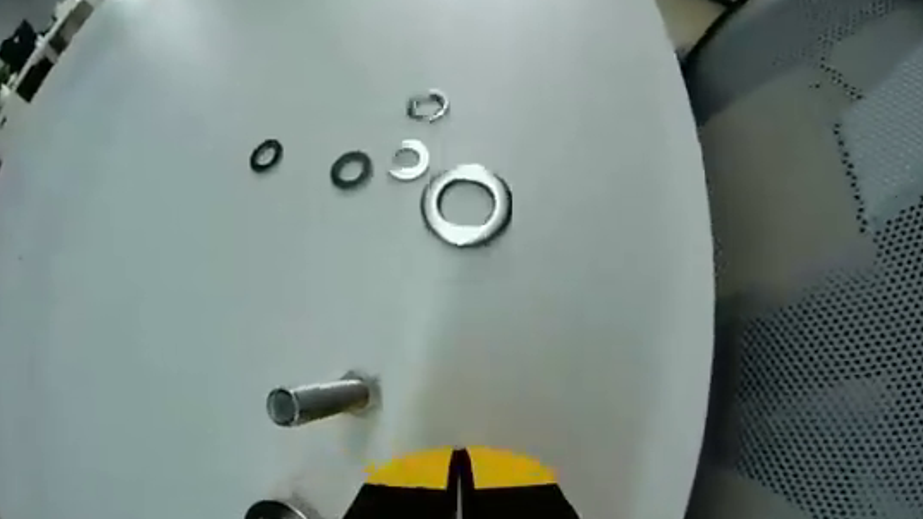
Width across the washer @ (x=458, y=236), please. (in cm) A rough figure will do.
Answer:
roughly 4 centimeters
